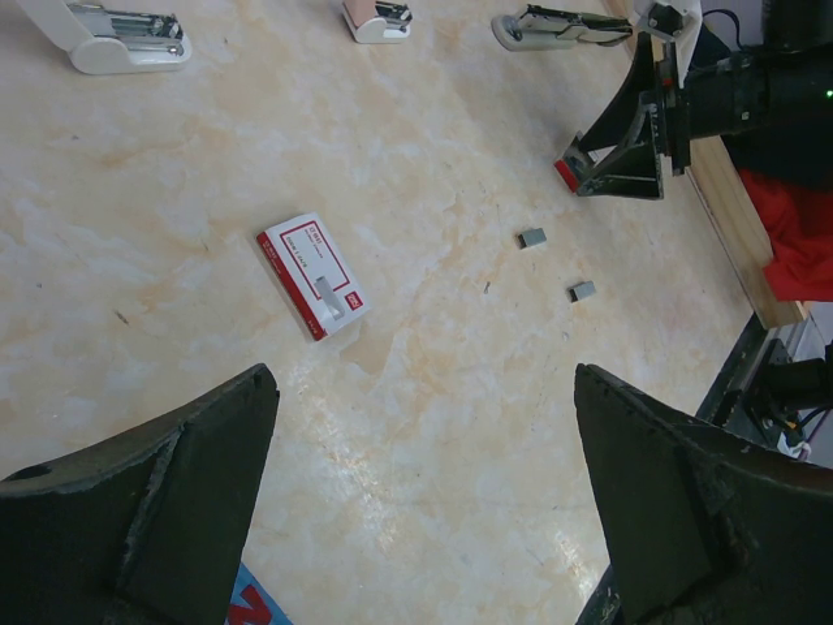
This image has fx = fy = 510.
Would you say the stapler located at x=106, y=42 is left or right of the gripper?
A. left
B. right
A. left
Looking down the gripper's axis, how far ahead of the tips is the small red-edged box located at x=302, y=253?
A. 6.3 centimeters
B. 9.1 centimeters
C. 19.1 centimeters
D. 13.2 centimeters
D. 13.2 centimeters
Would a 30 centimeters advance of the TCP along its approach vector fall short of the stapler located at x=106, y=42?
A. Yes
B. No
B. No
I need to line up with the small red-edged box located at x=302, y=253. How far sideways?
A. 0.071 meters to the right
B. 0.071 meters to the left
B. 0.071 meters to the left
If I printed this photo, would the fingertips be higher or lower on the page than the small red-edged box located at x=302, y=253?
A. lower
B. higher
A. lower
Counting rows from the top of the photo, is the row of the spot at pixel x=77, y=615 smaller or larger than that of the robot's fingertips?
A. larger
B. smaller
A. larger
